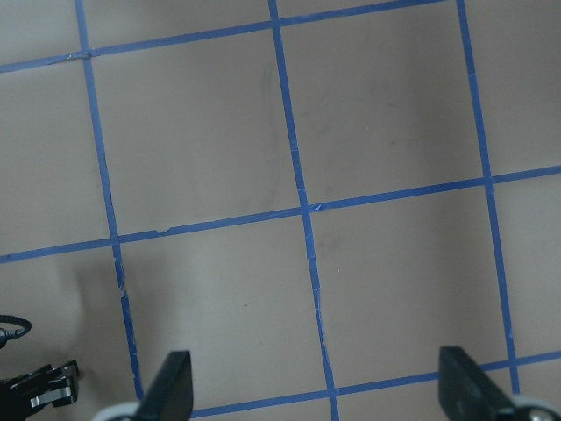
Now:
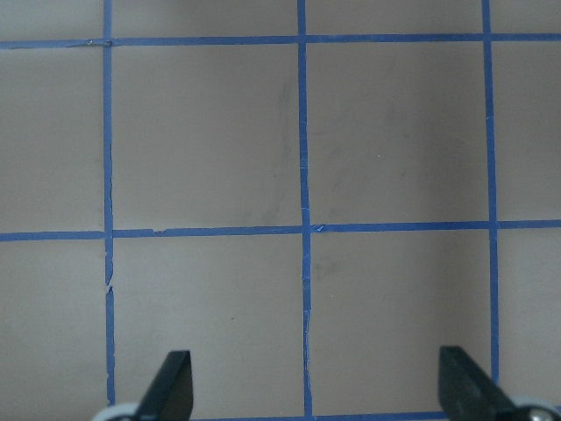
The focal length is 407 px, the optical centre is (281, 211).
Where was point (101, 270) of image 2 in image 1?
[113, 276]
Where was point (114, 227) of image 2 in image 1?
[119, 233]
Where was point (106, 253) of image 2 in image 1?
[115, 260]
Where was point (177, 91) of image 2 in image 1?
[161, 92]
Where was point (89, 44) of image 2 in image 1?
[69, 58]
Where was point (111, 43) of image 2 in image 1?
[90, 54]
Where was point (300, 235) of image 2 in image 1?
[299, 216]
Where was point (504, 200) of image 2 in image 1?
[496, 155]
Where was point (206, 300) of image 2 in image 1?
[217, 291]
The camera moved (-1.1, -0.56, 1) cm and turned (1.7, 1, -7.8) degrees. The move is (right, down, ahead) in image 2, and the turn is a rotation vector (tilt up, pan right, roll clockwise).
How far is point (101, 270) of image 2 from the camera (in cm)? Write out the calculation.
In image 1: (113, 276)
Lens distortion: small
Without the rotation = (113, 276) rotated by (-1.7, -1, 7.8) degrees = (96, 265)
Disparity in x = 96 - 101 = -5 px, too small to triangulate
Depth by eye ≈ 49.9 cm
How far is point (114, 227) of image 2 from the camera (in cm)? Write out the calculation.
In image 1: (119, 233)
Lens distortion: small
Without the rotation = (119, 233) rotated by (-1.7, -1, 7.8) degrees = (108, 222)
Disparity in x = 108 - 114 = -6 px, too small to triangulate
Depth by eye ≈ 50.0 cm
